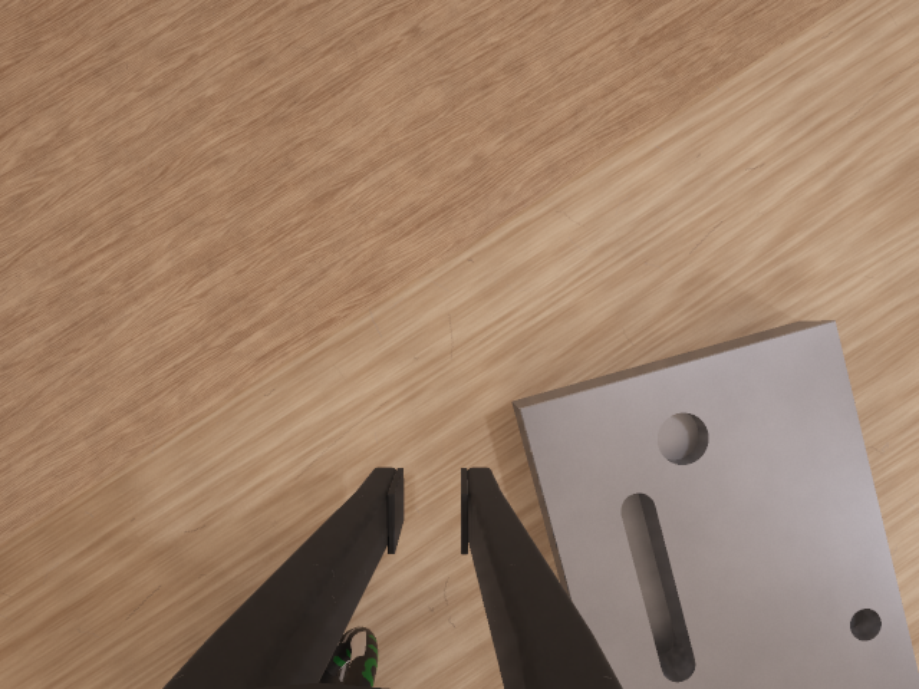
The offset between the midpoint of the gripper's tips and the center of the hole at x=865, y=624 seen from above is 20.4 centimetres.
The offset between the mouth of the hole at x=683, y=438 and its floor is 0.8 centimetres.
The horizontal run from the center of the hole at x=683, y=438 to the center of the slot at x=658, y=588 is 6.6 centimetres.
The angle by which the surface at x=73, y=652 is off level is 0°.
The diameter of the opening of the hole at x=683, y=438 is 2.3 centimetres.
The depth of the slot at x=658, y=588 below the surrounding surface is 1.7 centimetres.
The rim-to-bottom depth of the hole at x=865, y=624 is 0.9 centimetres.
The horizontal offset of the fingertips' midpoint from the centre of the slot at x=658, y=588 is 11.0 centimetres.
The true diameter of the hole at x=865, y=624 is 1.5 centimetres.
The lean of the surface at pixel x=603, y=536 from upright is 90°.
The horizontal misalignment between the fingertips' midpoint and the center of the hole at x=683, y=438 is 10.8 centimetres.
